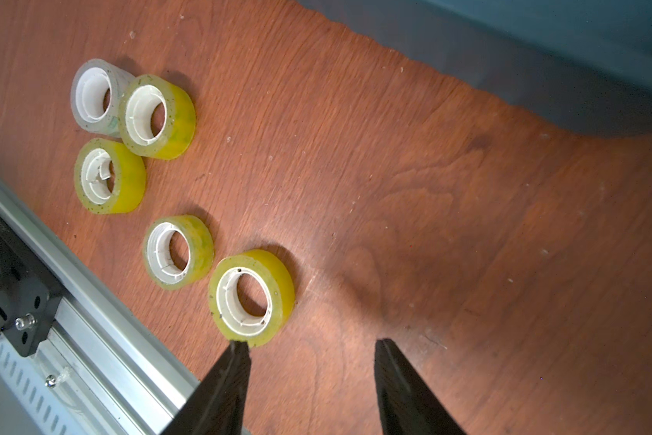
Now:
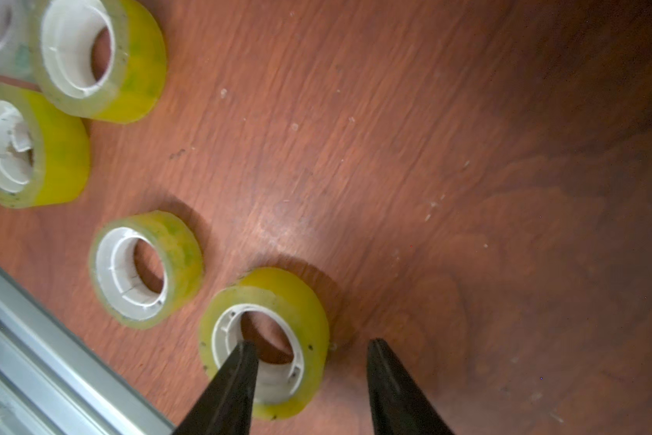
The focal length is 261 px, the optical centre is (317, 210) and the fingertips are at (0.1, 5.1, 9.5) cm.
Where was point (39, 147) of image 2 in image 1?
[118, 175]
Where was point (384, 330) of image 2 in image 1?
[329, 288]
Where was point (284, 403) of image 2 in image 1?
[260, 334]
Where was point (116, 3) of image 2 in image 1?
[169, 92]
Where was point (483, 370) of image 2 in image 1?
[393, 314]
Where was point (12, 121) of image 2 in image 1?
[102, 160]
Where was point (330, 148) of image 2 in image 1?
[291, 170]
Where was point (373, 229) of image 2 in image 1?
[319, 220]
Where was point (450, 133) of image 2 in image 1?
[360, 158]
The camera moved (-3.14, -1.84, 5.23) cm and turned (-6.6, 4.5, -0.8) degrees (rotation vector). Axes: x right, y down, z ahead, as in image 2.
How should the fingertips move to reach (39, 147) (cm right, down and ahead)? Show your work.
Same point in image 1: (118, 175)
Lens distortion: small
With the camera's turn undone = (118, 175) rotated by (6.6, -4.5, 0.8) degrees = (79, 137)
Disparity in x = 79 − 39 = 40 px
Pixels from centre = 79 − 317 = -238 px
Depth = (focal length × move right − pixels from centre × move ahead) / disparity = (261 × (-3.14) − (-238) × 5.23) / 40 = (-819.54 − (-1244.74)) / 40 = 425.2 / 40 = 10.6 cm
Right of the camera = (x − centre x) × depth / focal length = (39 − 317) × 10.6 / 261 = -11.3 cm
Down from the camera = (y − centre y) × depth / focal length = (147 − 210) × 10.6 / 261 = -2.6 cm
Offset = (right, down, depth) − fingertips = (-11.3, -2.6, 10.6) − (0.1, 5.1, 9.5) = (-11.4, -7.7, 1.1) cm
Is that point where the fingertips would close? no
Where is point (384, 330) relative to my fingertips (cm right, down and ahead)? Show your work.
Same point in image 1: (329, 288)
Lens distortion: small
With the camera's turn undone = (329, 288) rotated by (6.6, -4.5, 0.8) degrees = (308, 256)
Disparity in x = 308 − 384 = -76 px
Pixels from centre = 308 − 317 = -9 px
Depth = (focal length × move right − pixels from centre × move ahead) / disparity = (261 × (-3.14) − (-9) × 5.23) / (-76) = (-819.54 − (-47.07)) / (-76) = -772.47 / (-76) = 10.2 cm
Right of the camera ≈ 2.6 cm
Down from the camera ≈ 4.4 cm
Offset = (right, down, depth) − fingertips = (2.6, 4.4, 10.2) − (0.1, 5.1, 9.5) = (2.5, -0.7, 0.7) cm
Is that point where the fingertips would close? maybe
